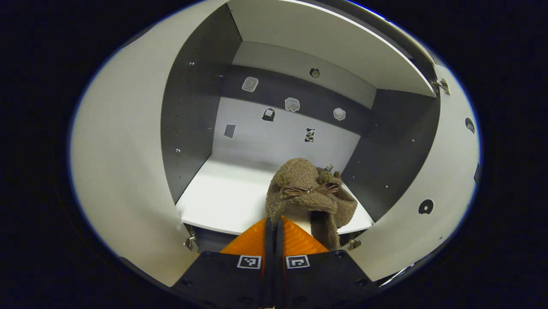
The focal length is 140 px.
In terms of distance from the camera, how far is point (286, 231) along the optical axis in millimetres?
103

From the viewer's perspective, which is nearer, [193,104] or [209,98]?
[193,104]

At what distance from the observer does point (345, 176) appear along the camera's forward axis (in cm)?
50.4

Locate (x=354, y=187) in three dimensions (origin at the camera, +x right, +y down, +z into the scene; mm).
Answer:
(300, 133, 436)

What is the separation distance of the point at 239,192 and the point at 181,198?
13.2 cm

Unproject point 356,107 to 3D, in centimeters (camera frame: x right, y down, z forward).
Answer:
(29.1, -19.2, 39.2)

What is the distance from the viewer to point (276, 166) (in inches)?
18.68

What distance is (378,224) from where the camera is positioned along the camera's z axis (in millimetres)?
255

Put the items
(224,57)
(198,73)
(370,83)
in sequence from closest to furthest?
1. (198,73)
2. (224,57)
3. (370,83)

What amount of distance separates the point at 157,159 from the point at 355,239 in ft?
1.77

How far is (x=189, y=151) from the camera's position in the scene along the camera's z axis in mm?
248

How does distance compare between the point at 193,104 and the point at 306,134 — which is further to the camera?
the point at 306,134

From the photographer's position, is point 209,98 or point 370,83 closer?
point 209,98

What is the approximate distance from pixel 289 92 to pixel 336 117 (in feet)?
0.60

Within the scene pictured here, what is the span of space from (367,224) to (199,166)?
50.1 cm

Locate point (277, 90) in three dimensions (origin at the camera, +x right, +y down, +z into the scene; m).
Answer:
(0.011, -0.210, 0.348)

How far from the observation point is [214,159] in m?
0.40

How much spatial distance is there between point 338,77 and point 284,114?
235mm

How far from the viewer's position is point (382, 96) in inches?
13.52

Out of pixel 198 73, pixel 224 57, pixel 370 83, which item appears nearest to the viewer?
pixel 198 73

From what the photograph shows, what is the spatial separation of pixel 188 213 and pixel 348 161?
0.57 meters

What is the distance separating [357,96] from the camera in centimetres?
37.0

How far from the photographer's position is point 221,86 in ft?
1.01
